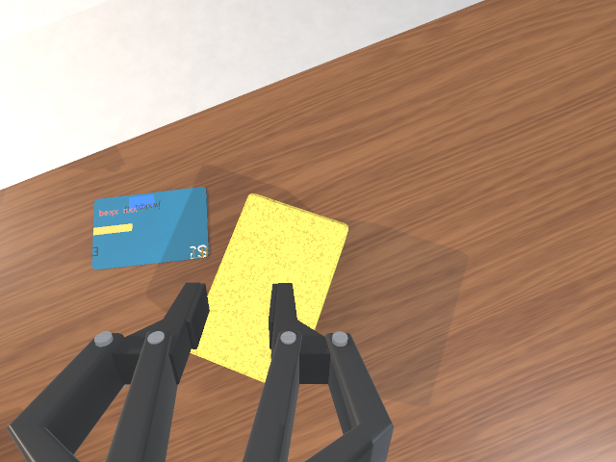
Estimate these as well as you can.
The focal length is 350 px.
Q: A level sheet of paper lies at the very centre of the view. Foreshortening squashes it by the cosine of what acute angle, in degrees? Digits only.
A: 13
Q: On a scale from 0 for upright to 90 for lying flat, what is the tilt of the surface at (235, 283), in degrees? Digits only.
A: 90
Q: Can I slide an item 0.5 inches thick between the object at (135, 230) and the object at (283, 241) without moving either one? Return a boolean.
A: True
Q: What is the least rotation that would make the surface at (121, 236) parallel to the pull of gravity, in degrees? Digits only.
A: 90
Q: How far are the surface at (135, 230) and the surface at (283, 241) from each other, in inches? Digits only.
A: 4.8
